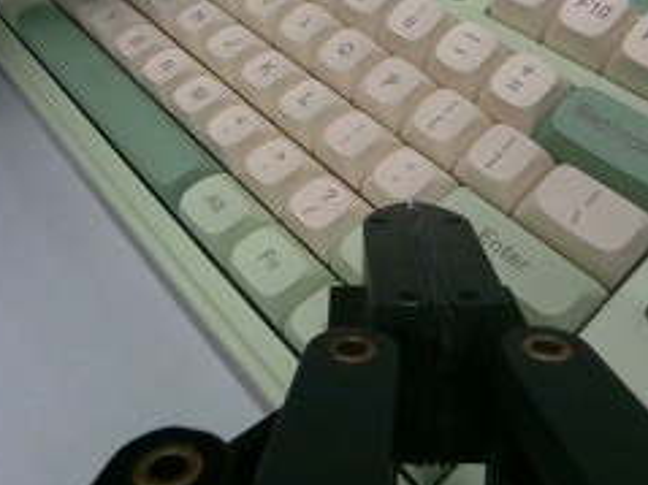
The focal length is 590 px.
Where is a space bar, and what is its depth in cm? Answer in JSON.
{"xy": [155, 144], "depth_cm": 16.6}
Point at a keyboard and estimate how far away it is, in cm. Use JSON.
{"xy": [310, 66], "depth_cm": 17.4}
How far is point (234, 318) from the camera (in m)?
0.138
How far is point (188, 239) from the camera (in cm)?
15.2
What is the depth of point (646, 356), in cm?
11.5
